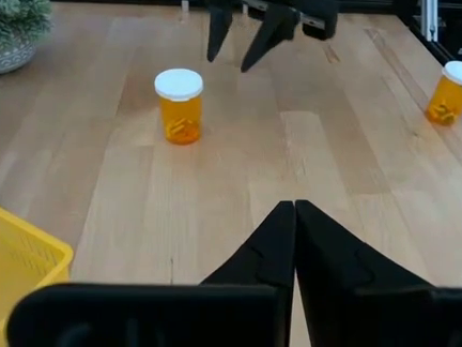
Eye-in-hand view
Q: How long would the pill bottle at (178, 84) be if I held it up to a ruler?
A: 0.07m
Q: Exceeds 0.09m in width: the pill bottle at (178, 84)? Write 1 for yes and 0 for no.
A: 0
